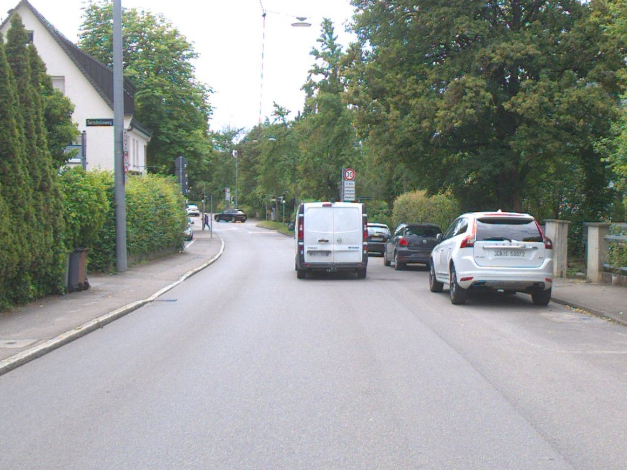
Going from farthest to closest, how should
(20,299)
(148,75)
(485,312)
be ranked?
1. (148,75)
2. (20,299)
3. (485,312)

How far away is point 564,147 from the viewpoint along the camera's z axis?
94.4 feet

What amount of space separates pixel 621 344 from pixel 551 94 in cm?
1523

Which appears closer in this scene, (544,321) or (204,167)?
(544,321)

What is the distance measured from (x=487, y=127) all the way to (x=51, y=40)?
2514 cm

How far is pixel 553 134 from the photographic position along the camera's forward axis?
85.6 ft

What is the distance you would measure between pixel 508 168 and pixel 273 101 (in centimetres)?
4709

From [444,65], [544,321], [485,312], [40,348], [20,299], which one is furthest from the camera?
[444,65]

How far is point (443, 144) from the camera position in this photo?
29.2 metres

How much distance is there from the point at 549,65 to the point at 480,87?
2.71 meters

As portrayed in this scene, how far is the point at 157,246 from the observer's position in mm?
31850

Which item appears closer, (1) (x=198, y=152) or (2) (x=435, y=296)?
(2) (x=435, y=296)

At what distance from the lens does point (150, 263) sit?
94.0 ft

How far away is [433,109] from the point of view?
27.0 metres

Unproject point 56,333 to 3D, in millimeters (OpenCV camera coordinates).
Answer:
(-3551, 1300, 12294)

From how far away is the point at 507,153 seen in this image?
2743cm

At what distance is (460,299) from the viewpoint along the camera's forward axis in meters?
16.1

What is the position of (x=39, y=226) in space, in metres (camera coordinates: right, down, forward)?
(-4.97, -0.15, 16.14)

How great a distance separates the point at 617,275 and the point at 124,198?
13304 mm

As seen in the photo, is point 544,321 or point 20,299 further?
point 20,299

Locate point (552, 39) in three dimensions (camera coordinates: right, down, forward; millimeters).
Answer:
(8054, -6302, 28996)

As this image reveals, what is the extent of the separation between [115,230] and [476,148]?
13.0 meters

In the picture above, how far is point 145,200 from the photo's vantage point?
28.2 m
